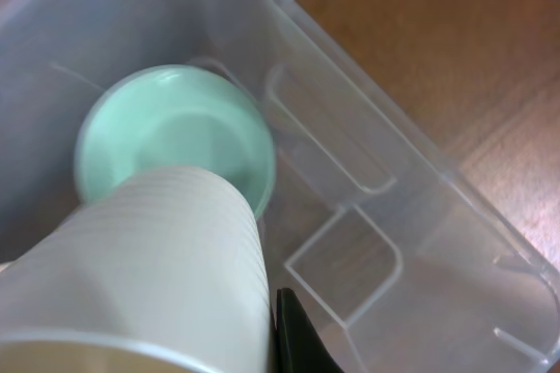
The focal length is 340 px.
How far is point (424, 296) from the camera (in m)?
0.27
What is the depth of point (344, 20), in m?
0.29
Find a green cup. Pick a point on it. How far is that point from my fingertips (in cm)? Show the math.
Where the fingertips would meet: at (270, 306), depth ≈ 9.5 cm
Green cup: at (174, 135), depth ≈ 25.4 cm
Forward = object depth - fingertip depth = 25.4 - 9.5 = 15.9 cm
Right of the fingertips ≈ -7.4 cm
Down from the fingertips ≈ -7.3 cm
Distance = √(forward² + right² + down²) = √(15.9² + (-7.4)² + (-7.3)²) = 19.0 cm
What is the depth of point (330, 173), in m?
0.28
